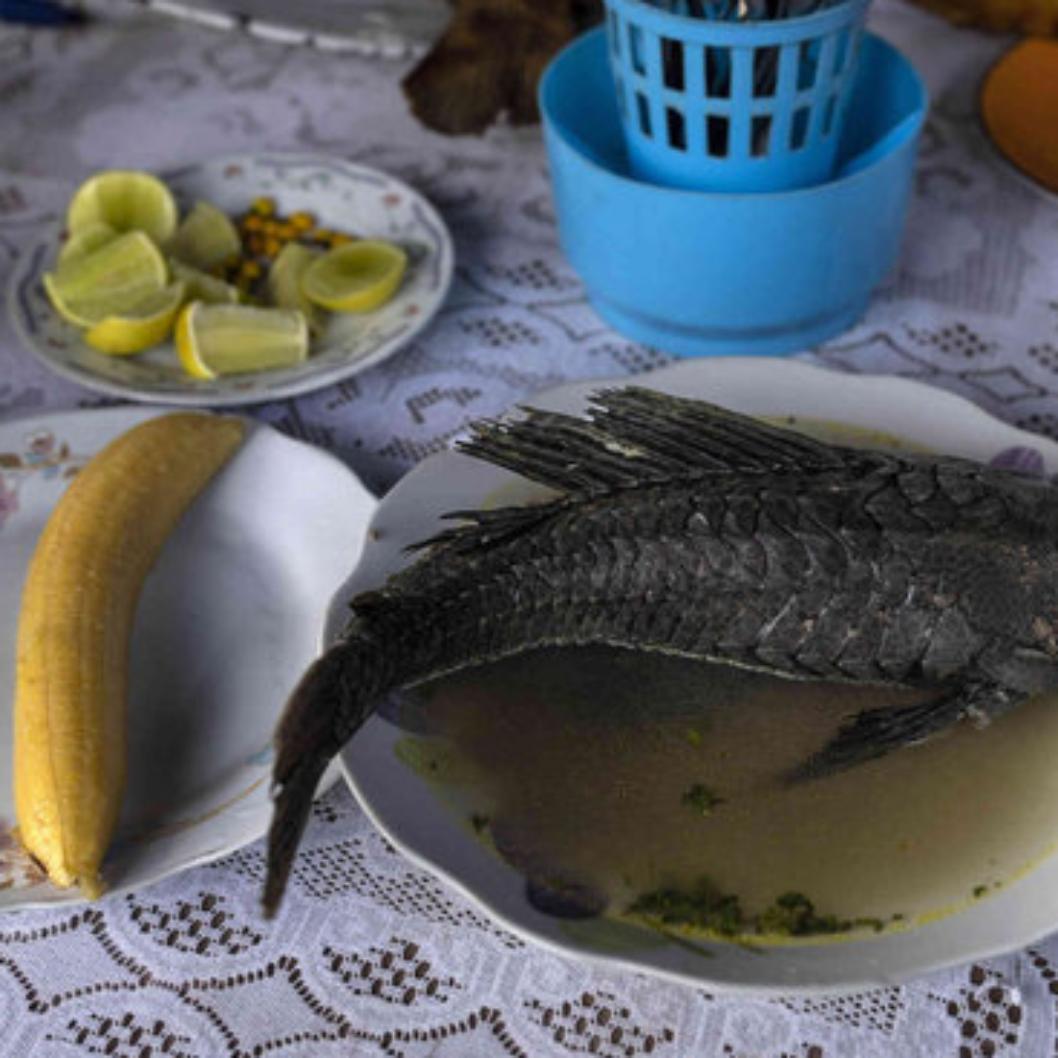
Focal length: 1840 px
Q: Could you work out the distance between the peeled banana seen at [96, 632] and the plate of lime wedge seen at [232, 281]?
1: 18 cm
2: 9 cm
3: 13 cm
4: 7 cm
A: 1
Q: Depth to the white soup plate seen at [802, 964], please.
1: 44 cm
2: 29 cm
A: 1
Q: Compare the depth of point [869, 560] and the yellow lime slice seen at [240, 338]. Which is farther?
1: point [869, 560]
2: the yellow lime slice seen at [240, 338]
A: 2
